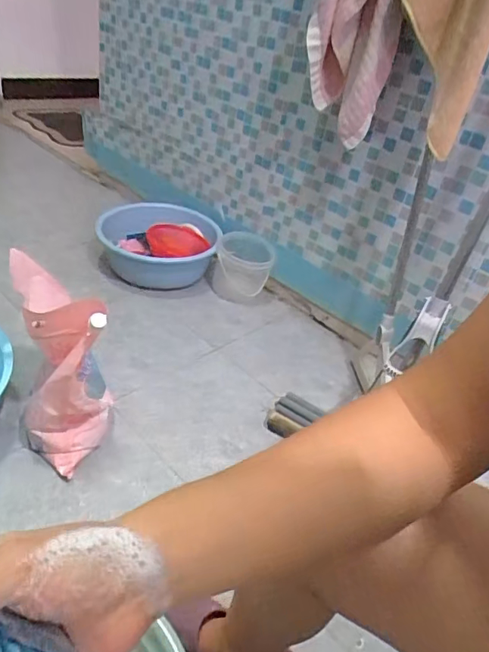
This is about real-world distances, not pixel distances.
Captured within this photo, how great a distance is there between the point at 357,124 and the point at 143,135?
96.7cm

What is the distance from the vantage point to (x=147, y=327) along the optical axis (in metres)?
1.264

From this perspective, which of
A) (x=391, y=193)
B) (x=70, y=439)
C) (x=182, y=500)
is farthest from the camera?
(x=391, y=193)

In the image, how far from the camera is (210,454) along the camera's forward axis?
95.4cm

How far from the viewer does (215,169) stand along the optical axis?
1.408 metres

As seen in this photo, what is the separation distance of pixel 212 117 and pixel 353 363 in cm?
81.7

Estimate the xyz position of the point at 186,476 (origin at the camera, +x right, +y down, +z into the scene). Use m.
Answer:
(-0.108, 0.280, 0.914)

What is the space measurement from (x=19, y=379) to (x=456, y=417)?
3.089 feet

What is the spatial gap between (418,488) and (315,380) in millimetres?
876

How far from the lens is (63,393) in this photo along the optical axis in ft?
2.494

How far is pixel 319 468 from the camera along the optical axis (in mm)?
283

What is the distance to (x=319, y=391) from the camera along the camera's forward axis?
1.149 m

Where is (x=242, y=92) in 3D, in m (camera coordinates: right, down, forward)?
(-0.005, -0.596, 1.253)

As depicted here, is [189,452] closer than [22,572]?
No

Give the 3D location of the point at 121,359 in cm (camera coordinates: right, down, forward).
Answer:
(-28.0, 7.7, 111.9)

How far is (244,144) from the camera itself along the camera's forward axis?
1.327 m

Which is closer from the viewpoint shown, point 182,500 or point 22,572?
point 22,572

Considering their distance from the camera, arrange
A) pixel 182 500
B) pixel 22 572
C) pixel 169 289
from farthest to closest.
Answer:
pixel 169 289 > pixel 182 500 > pixel 22 572

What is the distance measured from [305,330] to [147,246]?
52.8cm

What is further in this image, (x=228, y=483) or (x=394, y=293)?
(x=394, y=293)

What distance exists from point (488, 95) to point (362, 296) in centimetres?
50.7

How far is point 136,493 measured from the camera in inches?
34.38

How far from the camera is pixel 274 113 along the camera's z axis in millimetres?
1215
